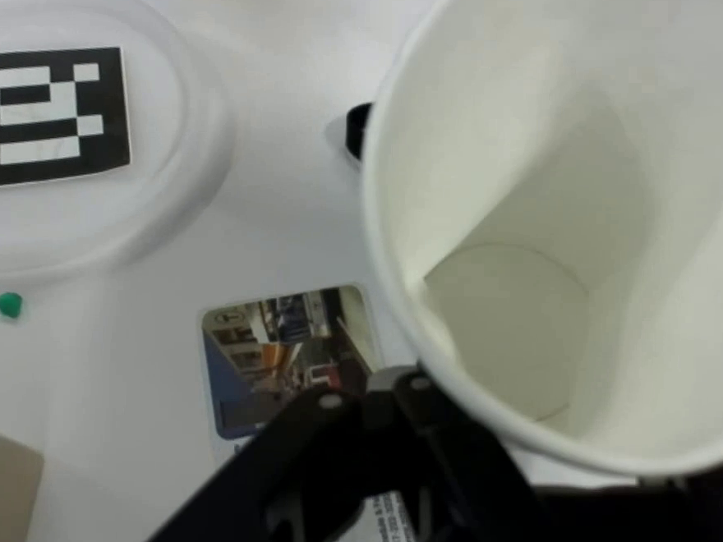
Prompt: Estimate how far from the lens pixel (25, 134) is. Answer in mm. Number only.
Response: 207

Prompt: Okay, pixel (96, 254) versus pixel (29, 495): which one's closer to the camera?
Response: pixel (29, 495)

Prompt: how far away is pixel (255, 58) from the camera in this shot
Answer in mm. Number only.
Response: 226

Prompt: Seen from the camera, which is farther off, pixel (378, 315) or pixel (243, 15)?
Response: pixel (243, 15)

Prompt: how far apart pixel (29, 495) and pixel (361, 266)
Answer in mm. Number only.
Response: 109

